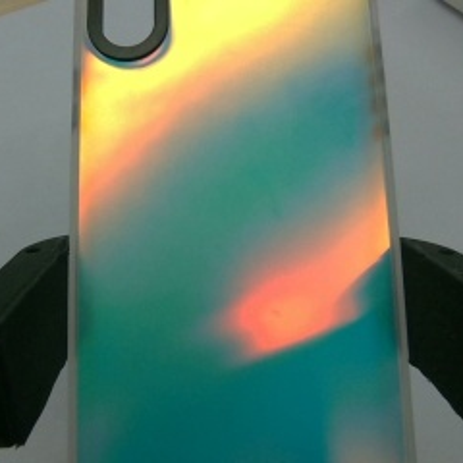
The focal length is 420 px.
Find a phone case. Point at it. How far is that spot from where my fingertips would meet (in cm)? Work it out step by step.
Where the fingertips would meet: at (234, 259), depth ≈ 11.4 cm
Phone case: at (236, 363), depth ≈ 7.7 cm
Ahead = object depth − fingertip depth = 7.7 − 11.4 = -3.7 cm
Right of the fingertips ≈ -0.3 cm
Down from the fingertips ≈ 1.7 cm
Straight-line distance = √(ahead² + right² + down²) = √((-3.7)² + (-0.3)² + 1.7²) = 4.1 cm
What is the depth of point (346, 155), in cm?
8.3
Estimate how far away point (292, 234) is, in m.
0.080
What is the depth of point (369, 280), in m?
0.080
